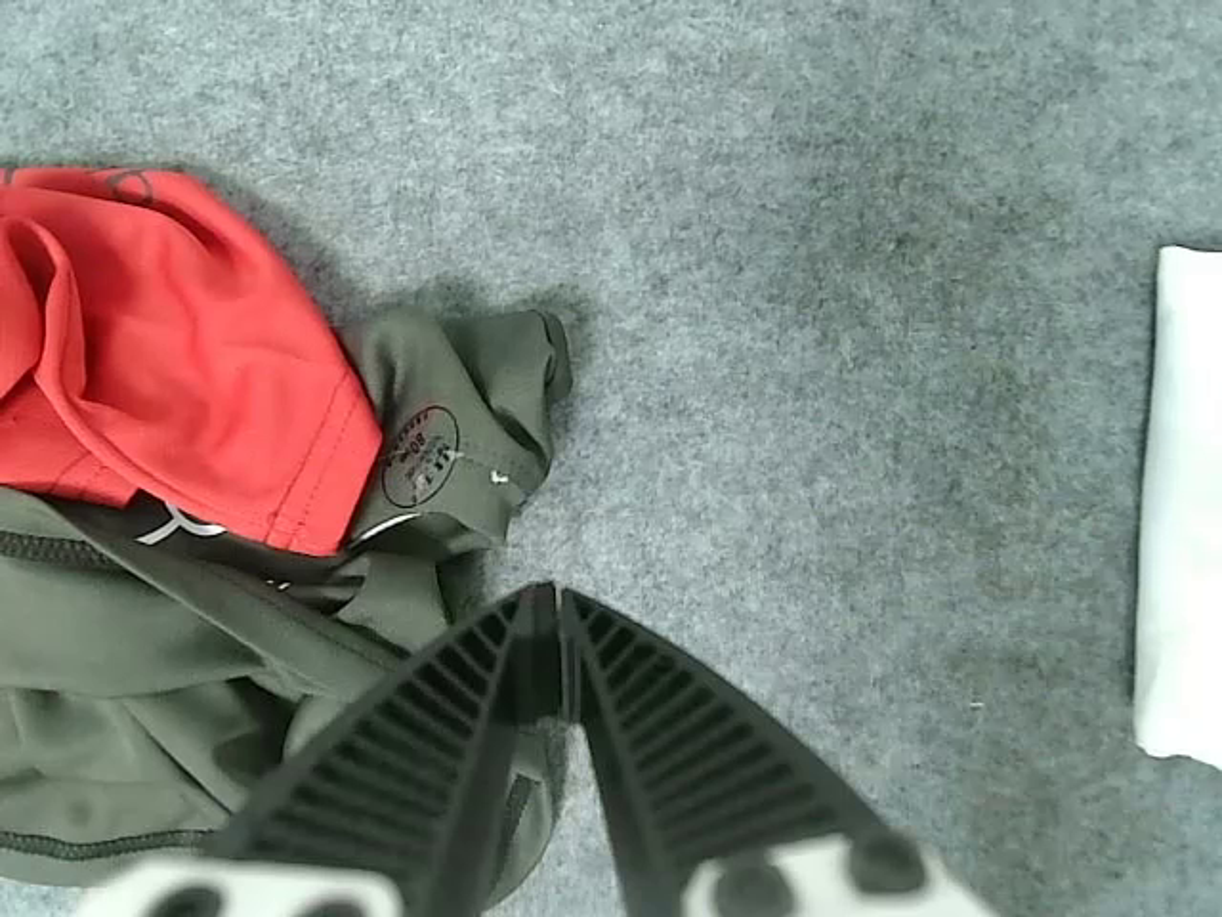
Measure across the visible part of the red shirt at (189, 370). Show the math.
Real span ≈ 9.6 cm
Edges: (189, 178), (189, 511)
Span in the image = 511 − 178 = 333 px
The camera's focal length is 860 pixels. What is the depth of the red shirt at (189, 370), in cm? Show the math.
Depth = focal length × real span ÷ span in the image = 860 × 9.6 ÷ 333 = 24.8 cm
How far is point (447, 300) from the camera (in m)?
0.262
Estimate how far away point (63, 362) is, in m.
0.224
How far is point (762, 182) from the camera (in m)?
0.254
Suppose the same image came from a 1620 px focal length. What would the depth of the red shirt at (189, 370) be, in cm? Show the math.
Depth = focal length × real span ÷ span in the image = 1620 × 9.6 ÷ 333 = 46.7 cm
